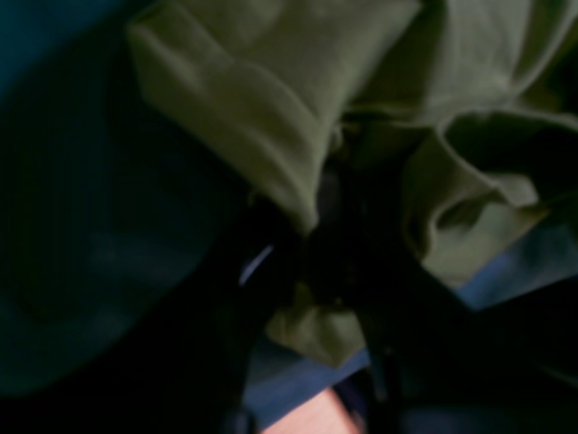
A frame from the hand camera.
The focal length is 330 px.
the point at (138, 90) z-depth: 12 cm
est. distance the point at (7, 375) to the point at (138, 200): 7 cm
distance from camera to the point at (138, 200): 12 cm
